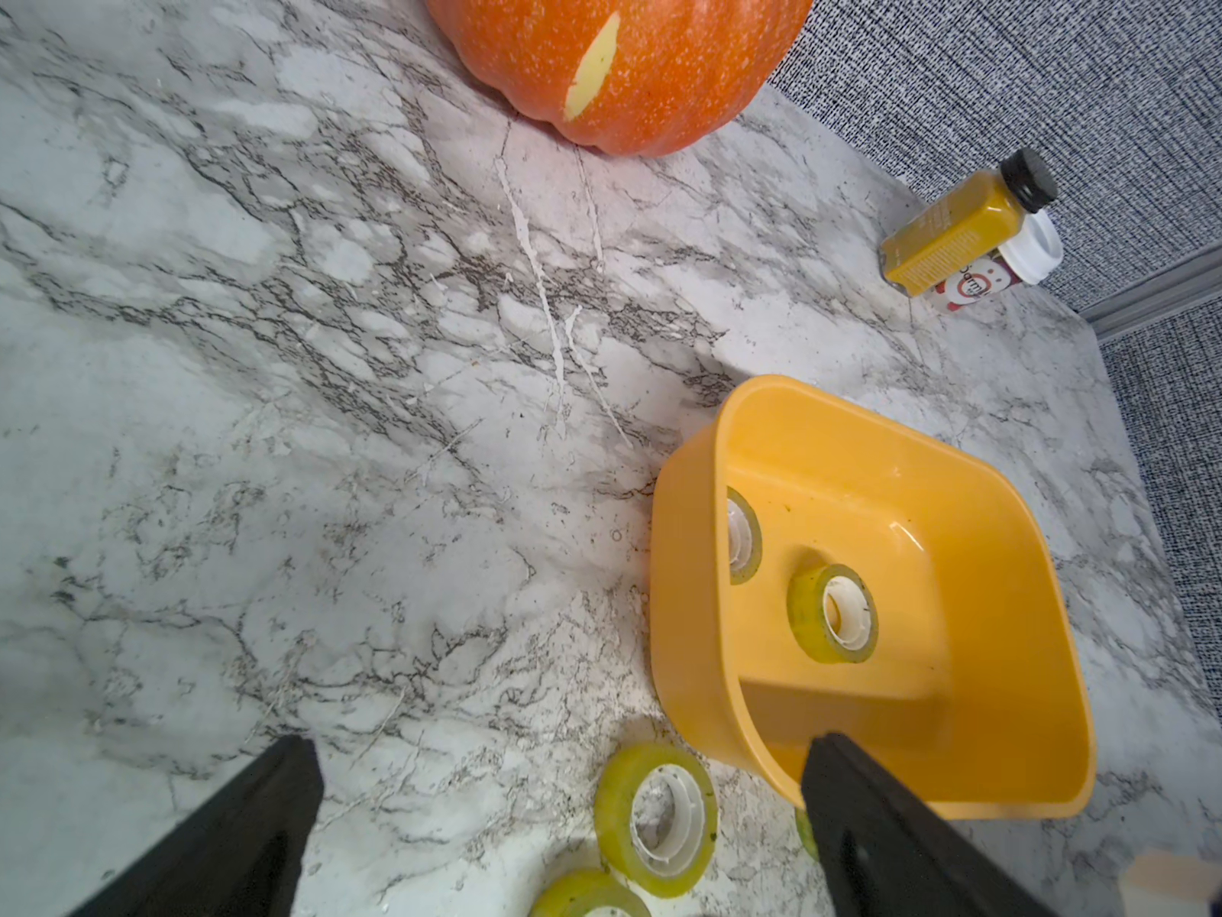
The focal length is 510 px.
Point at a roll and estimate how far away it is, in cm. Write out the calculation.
Position in the image: (661, 861)
Opposite edges: (595, 820), (717, 820)
Size in the image = 717 - 595 = 122 px
Real size ≈ 4.9 cm
Distance = focal length * real size / size in the image = 510 * 4.9 / 122 = 20.5 cm
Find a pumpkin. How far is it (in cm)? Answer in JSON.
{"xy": [636, 74], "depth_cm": 23.3}
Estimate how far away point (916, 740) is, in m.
0.281
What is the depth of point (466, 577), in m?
0.203
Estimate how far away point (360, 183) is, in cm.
23.4
